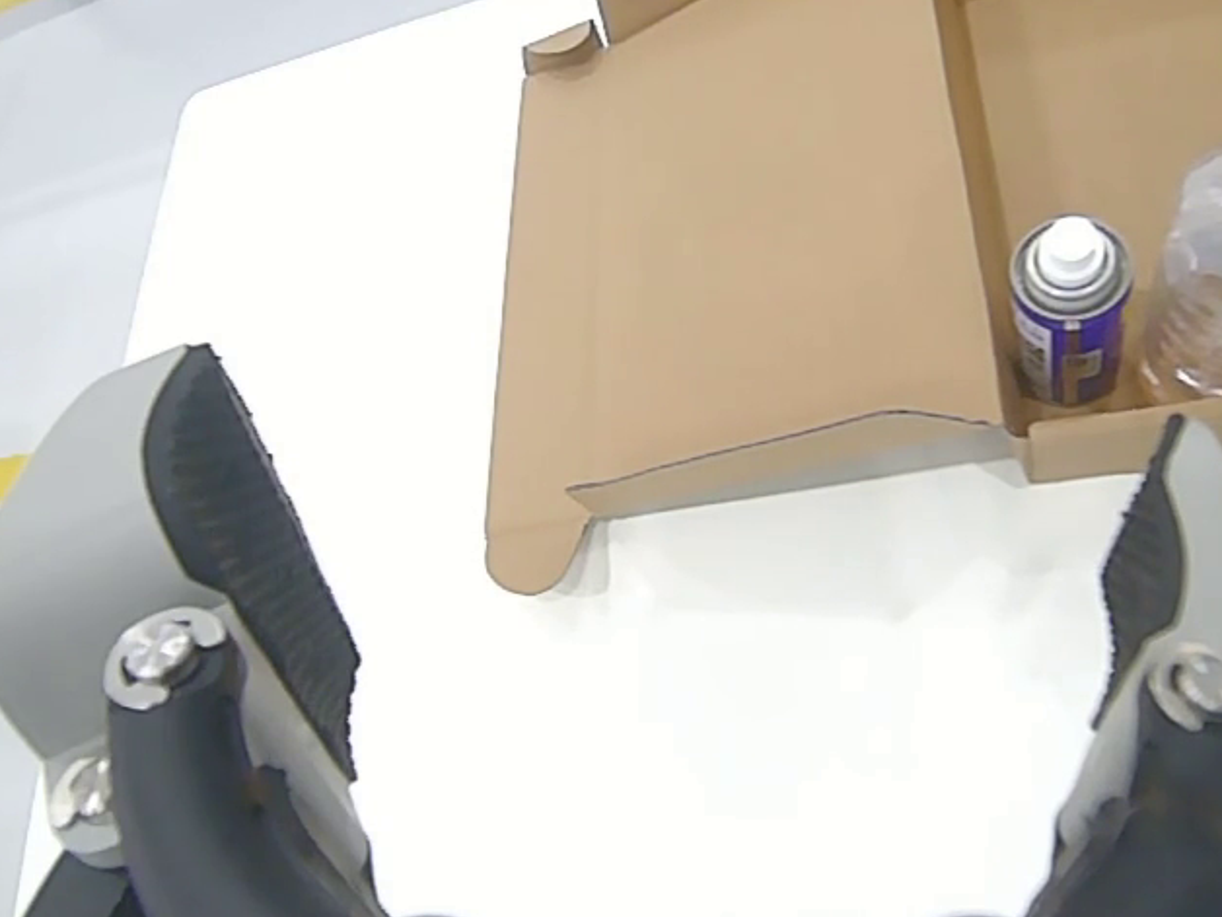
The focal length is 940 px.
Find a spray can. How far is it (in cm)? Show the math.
Position in the image: (1071, 275)
Edge pixels: (1014, 311), (1125, 311)
Span in the image = 1125 - 1014 = 111 px
Real span ~ 4.1 cm
Depth = focal length * real span / span in the image = 940 * 4.1 / 111 = 34.7 cm
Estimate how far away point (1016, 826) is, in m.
0.369
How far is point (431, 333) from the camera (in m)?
0.555
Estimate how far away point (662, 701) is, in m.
0.432
